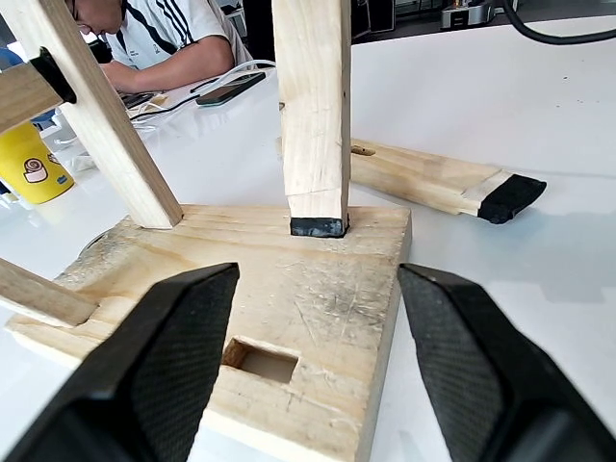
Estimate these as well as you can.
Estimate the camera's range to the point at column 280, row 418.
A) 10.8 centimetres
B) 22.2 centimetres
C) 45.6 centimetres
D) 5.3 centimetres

A

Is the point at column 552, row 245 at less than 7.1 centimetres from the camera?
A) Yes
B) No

B

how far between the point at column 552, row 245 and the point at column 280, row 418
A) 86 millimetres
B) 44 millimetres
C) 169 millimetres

C

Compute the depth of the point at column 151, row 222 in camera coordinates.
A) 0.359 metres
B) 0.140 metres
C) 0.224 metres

C

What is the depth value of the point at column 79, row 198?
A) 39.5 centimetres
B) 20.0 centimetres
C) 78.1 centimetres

A

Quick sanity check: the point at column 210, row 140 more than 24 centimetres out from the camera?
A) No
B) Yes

B

